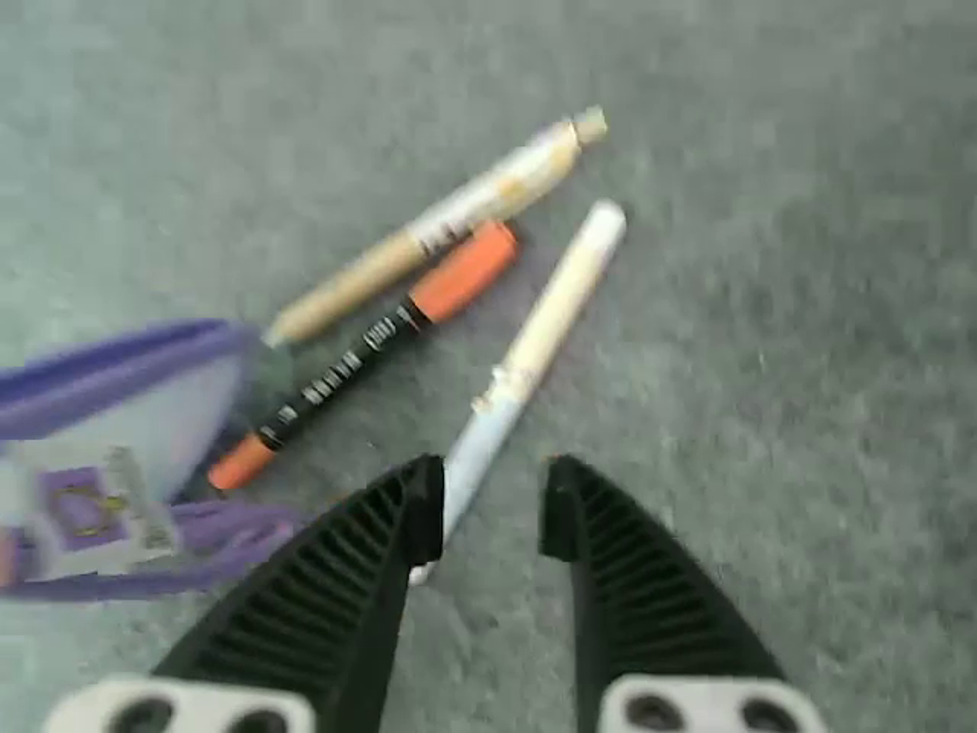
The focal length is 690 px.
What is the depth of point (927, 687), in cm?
18.9
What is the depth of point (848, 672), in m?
0.197
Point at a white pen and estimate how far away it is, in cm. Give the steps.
Location: (535, 344)
Endpoints: (502, 357), (543, 381)
Size in pixels = sqrt((543 - 502)^2 + (381 - 357)^2) = 48 px
Actual size: about 1.6 cm
Depth = focal length * actual size / size in pixels = 690 * 1.6 / 48 = 23.0 cm
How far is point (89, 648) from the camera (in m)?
0.283
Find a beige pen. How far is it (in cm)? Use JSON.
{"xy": [443, 222], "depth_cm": 24.9}
